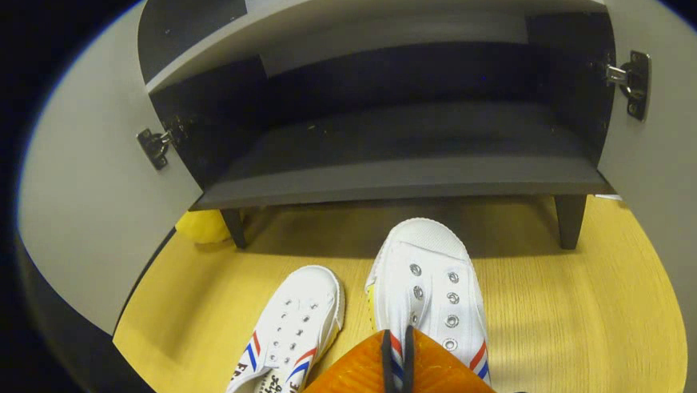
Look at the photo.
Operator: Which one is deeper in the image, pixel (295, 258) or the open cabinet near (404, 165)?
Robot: Pixel (295, 258).
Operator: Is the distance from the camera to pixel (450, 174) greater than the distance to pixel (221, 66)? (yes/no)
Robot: No.
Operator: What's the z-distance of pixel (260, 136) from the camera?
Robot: 43.3 cm.
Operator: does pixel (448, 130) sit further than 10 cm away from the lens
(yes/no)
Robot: Yes.
